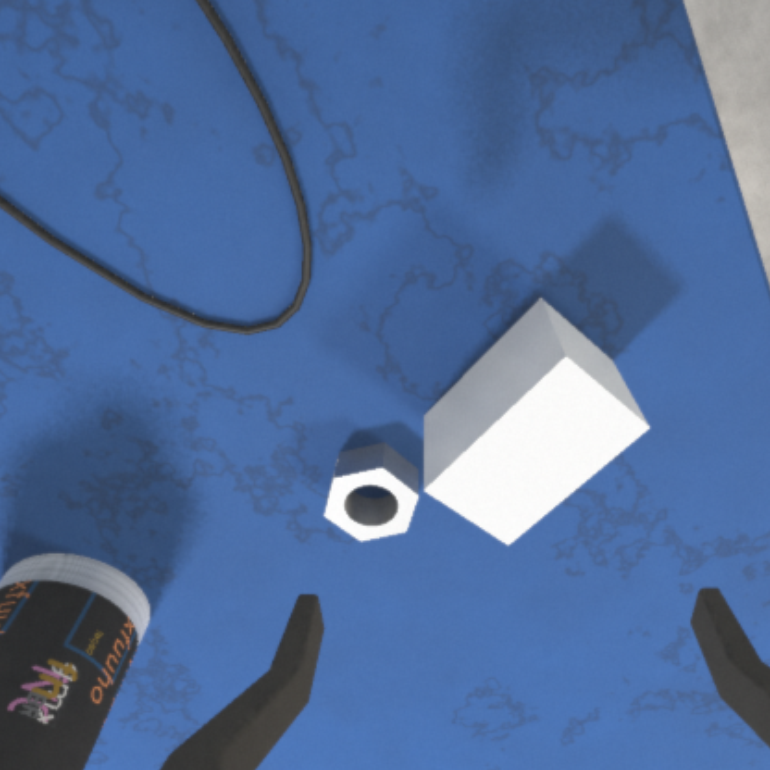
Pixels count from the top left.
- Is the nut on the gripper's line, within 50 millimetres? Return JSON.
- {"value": false}
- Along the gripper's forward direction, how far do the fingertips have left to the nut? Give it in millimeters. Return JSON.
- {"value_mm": 101}
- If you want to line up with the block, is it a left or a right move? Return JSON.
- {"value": "right"}
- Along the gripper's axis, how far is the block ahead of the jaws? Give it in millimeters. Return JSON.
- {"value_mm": 65}
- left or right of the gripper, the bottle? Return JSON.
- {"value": "left"}
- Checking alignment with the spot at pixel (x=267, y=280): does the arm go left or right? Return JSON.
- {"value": "left"}
